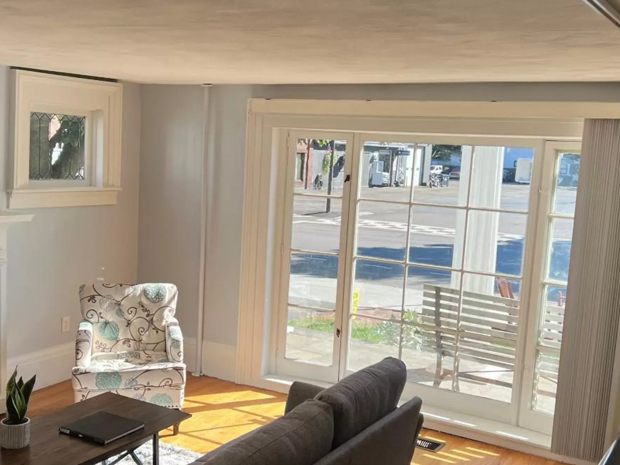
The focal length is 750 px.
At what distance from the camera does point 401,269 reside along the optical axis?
16.3 feet

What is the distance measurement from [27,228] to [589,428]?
366cm

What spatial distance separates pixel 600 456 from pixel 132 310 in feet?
9.62

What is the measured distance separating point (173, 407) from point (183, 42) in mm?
2432

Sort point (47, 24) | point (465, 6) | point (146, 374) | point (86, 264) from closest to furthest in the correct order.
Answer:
point (465, 6), point (47, 24), point (146, 374), point (86, 264)

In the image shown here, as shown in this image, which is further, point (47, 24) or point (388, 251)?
point (388, 251)

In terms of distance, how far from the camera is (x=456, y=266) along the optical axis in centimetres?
479

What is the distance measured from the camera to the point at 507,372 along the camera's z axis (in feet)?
15.5

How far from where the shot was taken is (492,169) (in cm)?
465

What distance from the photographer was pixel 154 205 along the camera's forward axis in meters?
5.74

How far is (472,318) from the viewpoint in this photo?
479 centimetres

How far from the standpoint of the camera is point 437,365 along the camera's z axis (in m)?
4.94

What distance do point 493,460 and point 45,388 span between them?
3.00 m

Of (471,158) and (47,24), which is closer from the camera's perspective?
(47,24)

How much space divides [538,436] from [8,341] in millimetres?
3422

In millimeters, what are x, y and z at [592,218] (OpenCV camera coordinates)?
(1533, -75, 4200)

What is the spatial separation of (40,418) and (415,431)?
5.76 feet

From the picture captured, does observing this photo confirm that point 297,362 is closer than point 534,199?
No

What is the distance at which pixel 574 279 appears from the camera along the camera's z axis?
4.27 metres

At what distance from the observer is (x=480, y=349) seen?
15.7 feet

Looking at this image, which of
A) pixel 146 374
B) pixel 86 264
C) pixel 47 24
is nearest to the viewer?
pixel 47 24

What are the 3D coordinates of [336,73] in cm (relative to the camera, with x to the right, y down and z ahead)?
(14, -85, 408)

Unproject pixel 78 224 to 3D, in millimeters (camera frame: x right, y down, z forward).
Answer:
(-1658, -57, 5261)
